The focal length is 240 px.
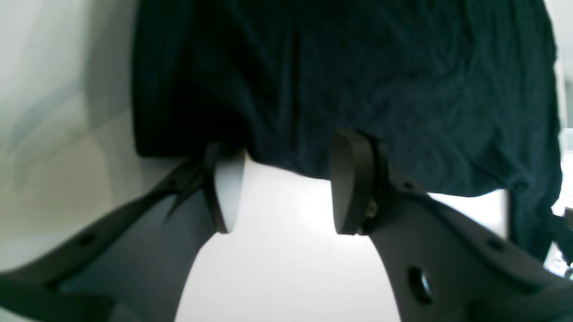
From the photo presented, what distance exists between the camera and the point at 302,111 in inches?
5.23

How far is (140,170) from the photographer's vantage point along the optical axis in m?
0.09

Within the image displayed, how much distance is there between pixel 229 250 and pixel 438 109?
204 mm

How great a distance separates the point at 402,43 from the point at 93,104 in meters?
0.19

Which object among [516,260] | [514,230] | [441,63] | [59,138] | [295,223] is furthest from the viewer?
[514,230]

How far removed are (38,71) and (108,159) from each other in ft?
0.11

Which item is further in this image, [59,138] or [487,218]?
[487,218]

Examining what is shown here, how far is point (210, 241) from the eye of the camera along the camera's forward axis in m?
0.11

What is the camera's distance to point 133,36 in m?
0.09

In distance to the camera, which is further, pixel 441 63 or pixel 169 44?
pixel 441 63

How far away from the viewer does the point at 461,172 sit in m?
0.23

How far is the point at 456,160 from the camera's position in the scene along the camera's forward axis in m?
0.23

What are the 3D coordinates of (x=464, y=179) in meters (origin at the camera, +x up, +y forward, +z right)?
(-0.016, 0.240, 0.172)

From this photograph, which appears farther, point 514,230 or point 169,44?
point 514,230

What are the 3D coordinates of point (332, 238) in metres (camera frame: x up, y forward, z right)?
(-0.044, 0.143, 0.024)

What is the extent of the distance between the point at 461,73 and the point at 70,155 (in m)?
0.29

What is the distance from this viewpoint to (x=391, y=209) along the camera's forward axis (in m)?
0.08

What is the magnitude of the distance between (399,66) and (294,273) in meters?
0.16

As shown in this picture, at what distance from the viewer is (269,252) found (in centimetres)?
12.4

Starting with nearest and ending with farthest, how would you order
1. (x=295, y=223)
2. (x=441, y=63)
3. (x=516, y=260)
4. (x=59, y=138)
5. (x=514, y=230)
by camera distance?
(x=516, y=260), (x=59, y=138), (x=295, y=223), (x=441, y=63), (x=514, y=230)

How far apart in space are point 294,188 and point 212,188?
0.06 m

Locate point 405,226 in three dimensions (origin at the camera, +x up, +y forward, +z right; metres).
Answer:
(-0.020, 0.076, 0.036)

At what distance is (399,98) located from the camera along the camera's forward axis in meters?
0.18
